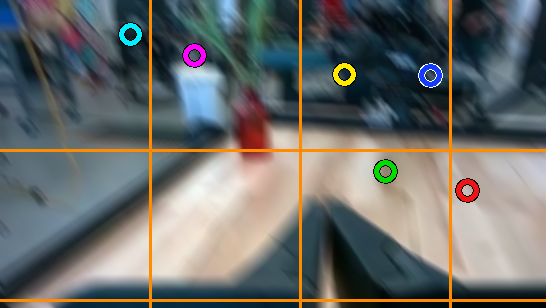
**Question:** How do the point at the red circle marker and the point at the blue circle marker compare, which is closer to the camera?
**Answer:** The point at the red circle marker.

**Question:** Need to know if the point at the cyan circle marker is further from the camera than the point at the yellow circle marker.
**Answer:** Yes.

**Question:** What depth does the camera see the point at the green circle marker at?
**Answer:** About 53.9cm.

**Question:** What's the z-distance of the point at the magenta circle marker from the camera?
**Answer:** About 534.5cm.

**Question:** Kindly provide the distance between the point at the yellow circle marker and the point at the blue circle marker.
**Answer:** About 27.8cm.

